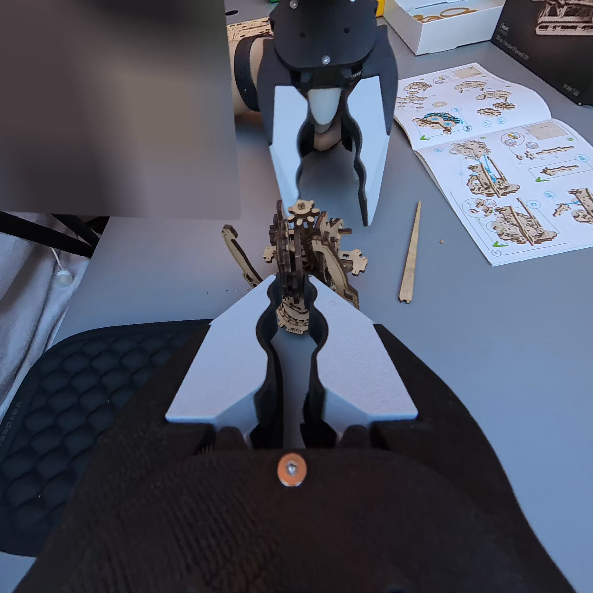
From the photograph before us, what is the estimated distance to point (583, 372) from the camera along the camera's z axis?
0.144 meters

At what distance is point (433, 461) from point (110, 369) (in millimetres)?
191

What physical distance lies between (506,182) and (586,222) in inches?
2.54

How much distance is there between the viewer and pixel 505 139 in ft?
0.803

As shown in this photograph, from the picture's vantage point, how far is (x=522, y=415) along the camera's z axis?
13.9 centimetres

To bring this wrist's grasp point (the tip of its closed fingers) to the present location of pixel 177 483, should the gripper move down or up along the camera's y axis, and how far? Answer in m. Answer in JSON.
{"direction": "down", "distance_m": 0.049}

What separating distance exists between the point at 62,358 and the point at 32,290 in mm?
87

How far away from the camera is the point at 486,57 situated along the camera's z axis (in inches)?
13.11

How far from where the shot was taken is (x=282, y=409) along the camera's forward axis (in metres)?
0.154

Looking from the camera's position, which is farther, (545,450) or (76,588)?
(545,450)

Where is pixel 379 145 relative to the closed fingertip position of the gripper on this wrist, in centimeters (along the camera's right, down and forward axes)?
(6.2, -9.8, 3.0)

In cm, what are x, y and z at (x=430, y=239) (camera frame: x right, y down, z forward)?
(11.0, -4.7, 20.5)

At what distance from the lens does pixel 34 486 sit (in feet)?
0.450

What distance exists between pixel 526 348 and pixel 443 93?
31.2cm

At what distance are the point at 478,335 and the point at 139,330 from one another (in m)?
0.231

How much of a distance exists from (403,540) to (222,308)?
17.9 cm

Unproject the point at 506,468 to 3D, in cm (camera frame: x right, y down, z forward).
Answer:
(10.9, 8.9, 12.9)

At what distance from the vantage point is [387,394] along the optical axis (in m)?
0.069

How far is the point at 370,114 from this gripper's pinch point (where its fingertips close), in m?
0.135

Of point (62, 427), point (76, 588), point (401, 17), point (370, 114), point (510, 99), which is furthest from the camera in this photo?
point (401, 17)

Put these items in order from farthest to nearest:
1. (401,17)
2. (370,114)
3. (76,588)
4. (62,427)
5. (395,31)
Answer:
(395,31) → (401,17) → (370,114) → (62,427) → (76,588)

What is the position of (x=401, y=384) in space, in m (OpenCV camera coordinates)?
(0.030, 0.025, 0.072)

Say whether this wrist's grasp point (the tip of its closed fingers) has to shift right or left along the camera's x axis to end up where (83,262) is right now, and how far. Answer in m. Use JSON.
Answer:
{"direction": "left", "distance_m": 0.215}

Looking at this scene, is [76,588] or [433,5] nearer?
[76,588]

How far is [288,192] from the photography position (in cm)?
19.2

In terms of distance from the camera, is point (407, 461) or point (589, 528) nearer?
point (407, 461)

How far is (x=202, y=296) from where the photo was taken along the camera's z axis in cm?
20.8
